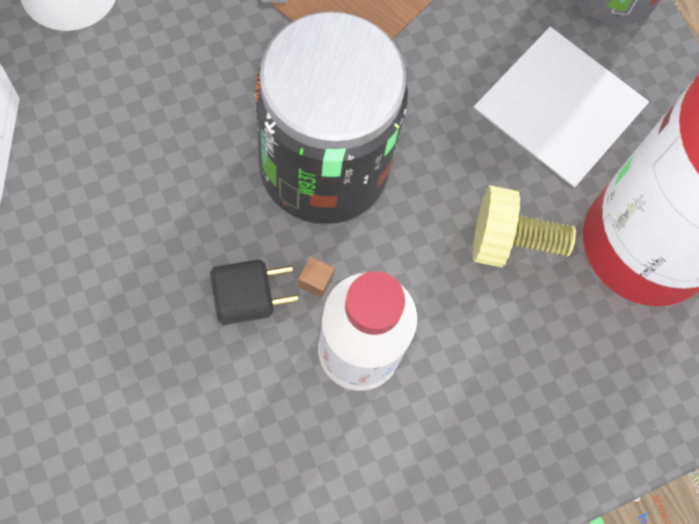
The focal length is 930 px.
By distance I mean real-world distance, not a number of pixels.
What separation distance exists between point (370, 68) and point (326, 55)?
24 millimetres

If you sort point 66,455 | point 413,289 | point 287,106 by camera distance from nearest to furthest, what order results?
point 287,106 < point 66,455 < point 413,289

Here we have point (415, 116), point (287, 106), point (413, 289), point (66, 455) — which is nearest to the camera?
point (287, 106)

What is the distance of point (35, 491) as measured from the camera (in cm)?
52.8

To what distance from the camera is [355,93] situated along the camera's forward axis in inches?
19.25

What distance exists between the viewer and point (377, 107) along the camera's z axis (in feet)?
1.60

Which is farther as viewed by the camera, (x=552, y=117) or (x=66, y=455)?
(x=552, y=117)

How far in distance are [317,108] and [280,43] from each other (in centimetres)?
4.4

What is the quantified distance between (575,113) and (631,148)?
0.145ft

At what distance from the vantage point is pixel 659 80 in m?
0.64

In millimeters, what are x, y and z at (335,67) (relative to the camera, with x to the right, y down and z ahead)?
(-8, -103, 493)

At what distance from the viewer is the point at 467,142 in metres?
0.62

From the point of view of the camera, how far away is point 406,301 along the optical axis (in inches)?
19.31

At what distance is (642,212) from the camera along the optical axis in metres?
0.51

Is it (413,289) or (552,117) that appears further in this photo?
(552,117)

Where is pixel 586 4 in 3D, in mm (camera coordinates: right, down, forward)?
(164, -178, 643)

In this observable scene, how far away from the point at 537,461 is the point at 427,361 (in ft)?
0.29

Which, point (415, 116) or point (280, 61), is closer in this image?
point (280, 61)

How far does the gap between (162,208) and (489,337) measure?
221 millimetres

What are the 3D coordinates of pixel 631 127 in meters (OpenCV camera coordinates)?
(0.191, -0.092, 0.630)

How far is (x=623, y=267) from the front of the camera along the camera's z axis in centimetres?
56.0

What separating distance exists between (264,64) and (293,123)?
0.124 feet

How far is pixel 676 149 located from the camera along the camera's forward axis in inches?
18.05
